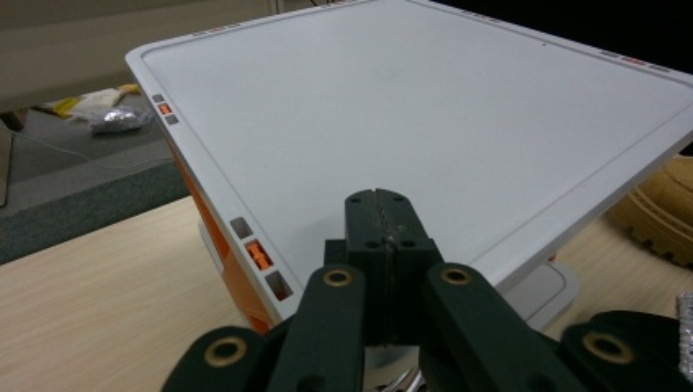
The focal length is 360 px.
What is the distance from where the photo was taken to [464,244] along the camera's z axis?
0.11 m

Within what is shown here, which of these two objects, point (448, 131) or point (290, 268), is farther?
point (448, 131)

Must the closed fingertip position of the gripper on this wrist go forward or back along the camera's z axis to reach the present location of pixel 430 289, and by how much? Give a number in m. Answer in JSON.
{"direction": "back", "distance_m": 0.046}

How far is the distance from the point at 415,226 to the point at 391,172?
0.06 m

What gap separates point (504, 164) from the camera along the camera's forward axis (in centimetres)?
14.2

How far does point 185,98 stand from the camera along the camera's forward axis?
0.18 meters

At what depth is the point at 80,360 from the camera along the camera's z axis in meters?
0.26

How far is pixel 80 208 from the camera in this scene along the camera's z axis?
119.4 cm

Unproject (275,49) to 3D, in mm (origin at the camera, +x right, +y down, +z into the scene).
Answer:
(-46, -96, 232)

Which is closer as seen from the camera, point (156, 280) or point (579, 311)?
point (579, 311)

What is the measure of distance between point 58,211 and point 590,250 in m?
1.47

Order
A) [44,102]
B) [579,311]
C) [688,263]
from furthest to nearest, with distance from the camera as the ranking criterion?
1. [44,102]
2. [688,263]
3. [579,311]

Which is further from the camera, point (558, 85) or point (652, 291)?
point (652, 291)

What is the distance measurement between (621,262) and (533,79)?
217mm

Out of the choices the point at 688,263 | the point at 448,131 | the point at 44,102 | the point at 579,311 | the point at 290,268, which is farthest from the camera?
the point at 44,102

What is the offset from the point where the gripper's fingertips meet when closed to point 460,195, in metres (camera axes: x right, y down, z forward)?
(0.032, -0.008, 0.015)

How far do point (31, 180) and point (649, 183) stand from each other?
172.6 cm

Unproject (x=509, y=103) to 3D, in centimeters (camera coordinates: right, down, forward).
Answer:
(8.2, -4.6, 17.7)

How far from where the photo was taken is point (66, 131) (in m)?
1.52

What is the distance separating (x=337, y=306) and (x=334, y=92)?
0.15 m

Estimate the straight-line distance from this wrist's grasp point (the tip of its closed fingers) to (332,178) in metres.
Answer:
0.03

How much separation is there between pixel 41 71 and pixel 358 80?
134.4 cm

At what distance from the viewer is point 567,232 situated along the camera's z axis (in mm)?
118

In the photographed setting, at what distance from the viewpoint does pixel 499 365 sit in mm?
50

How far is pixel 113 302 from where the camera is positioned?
0.957 ft

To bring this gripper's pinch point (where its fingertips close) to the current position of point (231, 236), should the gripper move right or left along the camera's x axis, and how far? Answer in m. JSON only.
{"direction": "left", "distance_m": 0.047}

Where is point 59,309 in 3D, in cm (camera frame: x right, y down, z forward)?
(-23.5, 9.3, 28.9)
